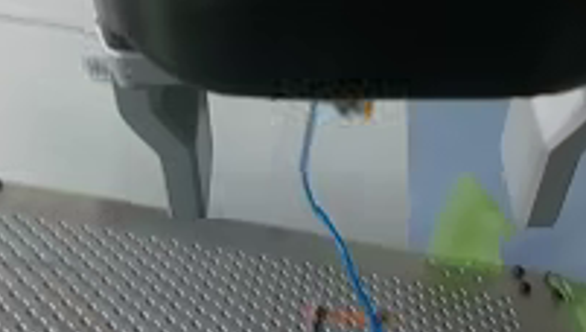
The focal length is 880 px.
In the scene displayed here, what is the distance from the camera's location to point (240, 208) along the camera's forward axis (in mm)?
1344

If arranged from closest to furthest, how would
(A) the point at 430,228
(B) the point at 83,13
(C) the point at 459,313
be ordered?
(C) the point at 459,313 < (A) the point at 430,228 < (B) the point at 83,13

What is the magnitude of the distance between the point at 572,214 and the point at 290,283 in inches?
16.14

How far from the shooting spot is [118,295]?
0.693 metres

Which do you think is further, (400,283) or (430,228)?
(430,228)

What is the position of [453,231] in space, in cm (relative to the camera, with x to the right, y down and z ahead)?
(15.5, 6.4, 85.6)

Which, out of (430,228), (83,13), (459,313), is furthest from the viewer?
(83,13)

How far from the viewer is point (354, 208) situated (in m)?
1.330

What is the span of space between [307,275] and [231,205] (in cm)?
58.6

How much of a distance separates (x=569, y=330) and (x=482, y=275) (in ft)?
0.317

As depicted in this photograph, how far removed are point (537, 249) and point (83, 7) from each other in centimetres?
75.8

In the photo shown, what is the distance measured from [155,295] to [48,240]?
0.121 metres

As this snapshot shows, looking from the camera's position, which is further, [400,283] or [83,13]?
[83,13]

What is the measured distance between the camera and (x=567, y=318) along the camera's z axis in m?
0.772

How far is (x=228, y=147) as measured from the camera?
1307mm

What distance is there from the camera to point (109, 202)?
0.843 m

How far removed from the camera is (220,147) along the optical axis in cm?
130.8

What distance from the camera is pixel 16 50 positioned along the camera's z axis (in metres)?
1.269

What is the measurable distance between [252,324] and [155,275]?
99 mm

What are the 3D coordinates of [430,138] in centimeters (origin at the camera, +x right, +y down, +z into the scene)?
(17.2, -3.5, 111.3)

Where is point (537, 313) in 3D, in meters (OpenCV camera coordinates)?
(0.213, 0.128, 0.770)

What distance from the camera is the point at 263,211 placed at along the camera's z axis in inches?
52.88
